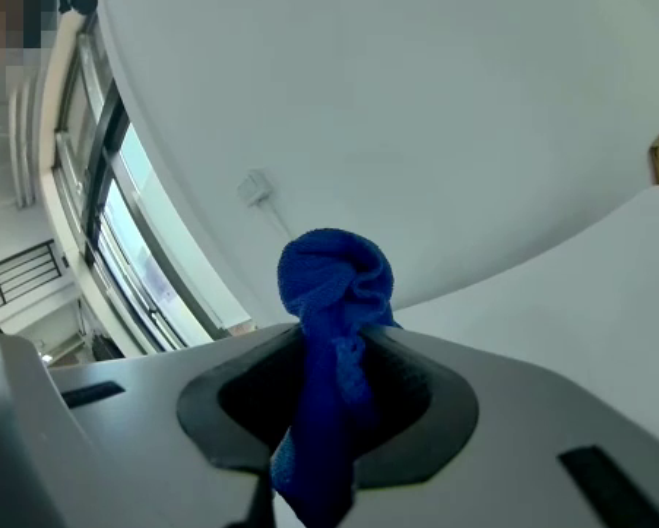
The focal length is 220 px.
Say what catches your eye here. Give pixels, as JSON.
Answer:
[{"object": "blue cloth", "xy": [336, 288]}]

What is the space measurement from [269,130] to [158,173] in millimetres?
545

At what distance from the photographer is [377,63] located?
0.370 metres

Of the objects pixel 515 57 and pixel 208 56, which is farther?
pixel 208 56

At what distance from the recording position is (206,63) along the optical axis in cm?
47.1

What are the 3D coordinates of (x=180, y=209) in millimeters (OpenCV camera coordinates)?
(-575, -186, 740)

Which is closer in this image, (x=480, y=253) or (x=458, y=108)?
(x=458, y=108)

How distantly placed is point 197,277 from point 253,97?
1.351 metres

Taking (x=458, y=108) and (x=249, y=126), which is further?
(x=249, y=126)

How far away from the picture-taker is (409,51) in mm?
336

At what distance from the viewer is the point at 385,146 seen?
0.464 metres

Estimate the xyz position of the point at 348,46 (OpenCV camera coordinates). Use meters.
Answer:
(0.044, -0.508, 0.365)

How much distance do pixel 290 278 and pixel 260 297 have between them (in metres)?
0.765

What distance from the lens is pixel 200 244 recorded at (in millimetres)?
779

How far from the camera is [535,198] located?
400mm

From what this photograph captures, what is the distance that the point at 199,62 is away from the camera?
0.473 m

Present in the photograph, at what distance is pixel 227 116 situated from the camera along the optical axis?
542mm

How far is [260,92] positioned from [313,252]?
24.54 inches
